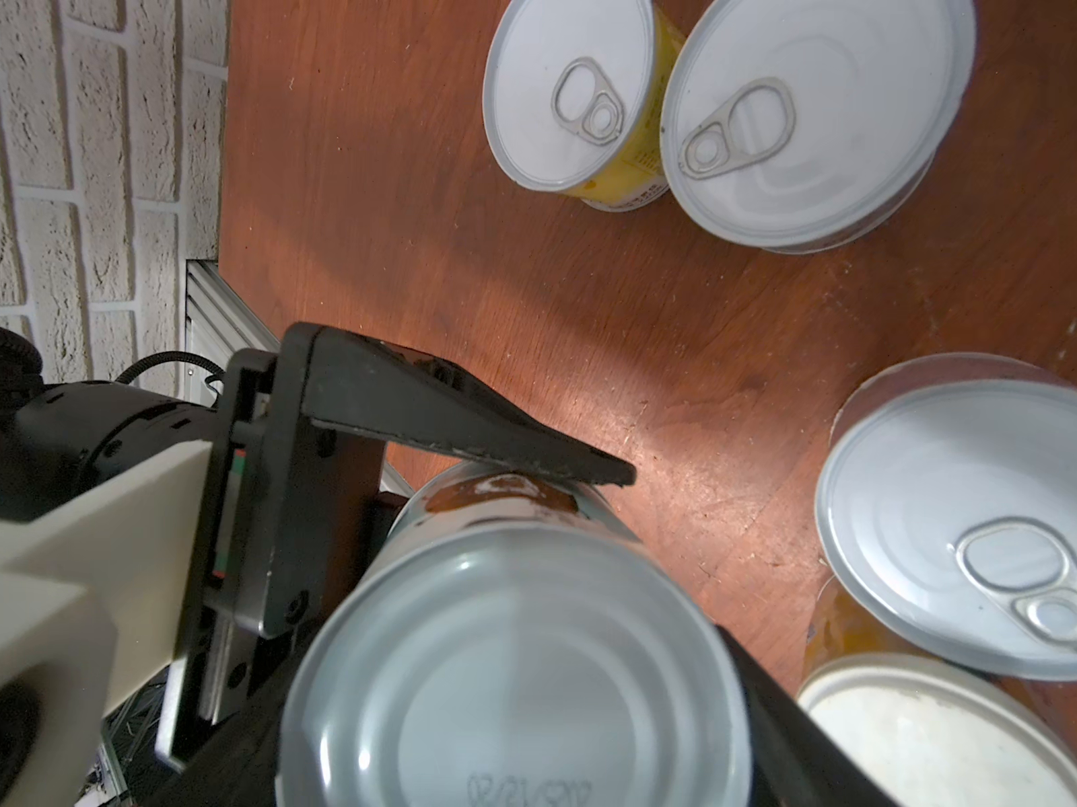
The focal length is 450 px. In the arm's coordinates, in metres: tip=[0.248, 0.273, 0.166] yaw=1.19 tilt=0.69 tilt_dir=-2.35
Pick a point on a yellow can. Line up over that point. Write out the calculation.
Yellow can: at (571, 105)
Going straight down, the gripper lands at: (509, 651)
Error right in the picture ≈ -0.046 m (measured parallel to the ground, though from here the point appears right of the landing spot)
Error up in the picture ≈ 0.132 m
Picture right, in the arm's axes = (cos(yaw), sin(yaw)) = (cos(1.19), sin(1.19)) = (0.372, 0.928)
Picture up, in the arm's axes = (-sin(yaw), cos(yaw)) = (-0.928, 0.372)
Move = error right · picture right + error up · picture up = -0.046 · (0.372, 0.928) + 0.132 · (-0.928, 0.372) = (-0.140, 0.006) m
Target = tip + move = (0.248, 0.273) + (-0.140, 0.006) = (0.108, 0.279) m
Distance to move = √((-0.140)² + 0.006²) = 0.140 m
Already lined up (within 0.02 m)? 0.140 ≥ 0.02, so no
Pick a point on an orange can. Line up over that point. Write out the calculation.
Orange can: at (1007, 532)
Going straight down, the gripper lands at: (509, 651)
Error right in the picture ≈ 0.088 m
Error up in the picture ≈ 0.012 m
Picture right, in the arm's axes = (cos(yaw), sin(yaw)) = (cos(1.19), sin(1.19)) = (0.372, 0.928)
Picture up, in the arm's axes = (-sin(yaw), cos(yaw)) = (-0.928, 0.372)
Move = error right · picture right + error up · picture up = 0.088 · (0.372, 0.928) + 0.012 · (-0.928, 0.372) = (0.022, 0.086) m
Target = tip + move = (0.248, 0.273) + (0.022, 0.086) = (0.270, 0.359) m
Distance to move = √(0.022² + 0.086²) = 0.089 m
Already lined up (within 0.02 m)? 0.089 ≥ 0.02, so no
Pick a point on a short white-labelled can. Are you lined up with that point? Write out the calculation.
Short white-labelled can: at (510, 664)
Going straight down, the gripper lands at: (509, 651)
Error right in the picture ≈ 0.015 m
Error up in the picture ≈ 0.019 m (measured parallel to the ground, though from here the point appears below the landing spot)
Picture right, in the arm's axes = (cos(yaw), sin(yaw)) = (cos(1.19), sin(1.19)) = (0.372, 0.928)
Picture up, in the arm's axes = (-sin(yaw), cos(yaw)) = (-0.928, 0.372)
Move = error right · picture right + error up · picture up = 0.015 · (0.372, 0.928) + 0.019 · (-0.928, 0.372) = (-0.012, 0.021) m
Target = tip + move = (0.248, 0.273) + (-0.012, 0.021) = (0.236, 0.294) m
Distance to move = √((-0.012)² + 0.021²) = 0.024 m
Lined up (within 0.02 m)? 0.024 ≥ 0.02, so no
